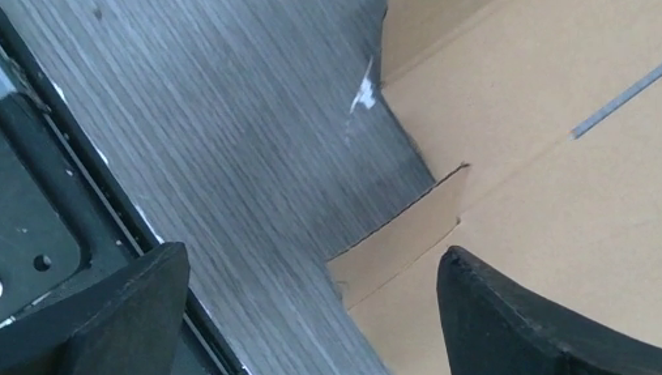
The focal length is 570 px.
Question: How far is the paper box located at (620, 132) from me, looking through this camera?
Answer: Along the camera's viewing axis, the paper box located at (620, 132) is 24.0 centimeters out.

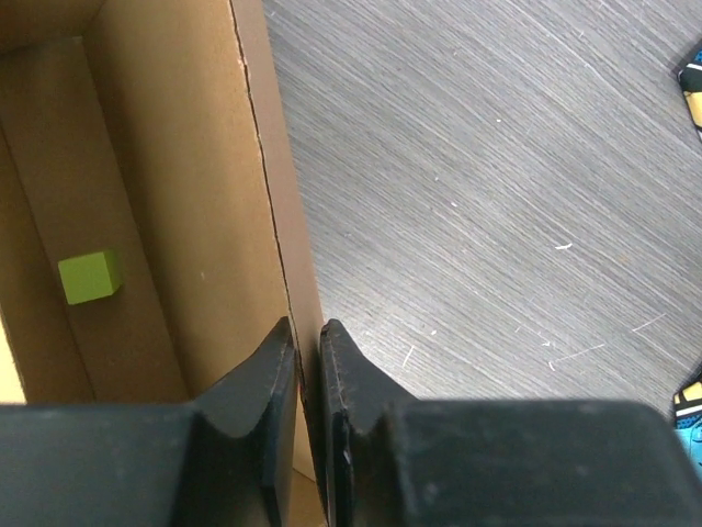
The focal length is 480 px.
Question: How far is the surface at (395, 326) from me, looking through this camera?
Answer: Along the camera's viewing axis, the surface at (395, 326) is 33.9 centimeters out.

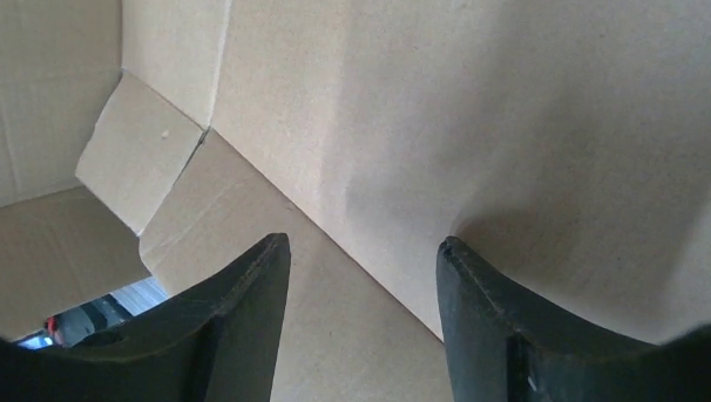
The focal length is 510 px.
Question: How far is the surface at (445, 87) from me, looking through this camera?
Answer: Along the camera's viewing axis, the surface at (445, 87) is 12.8 centimeters out.

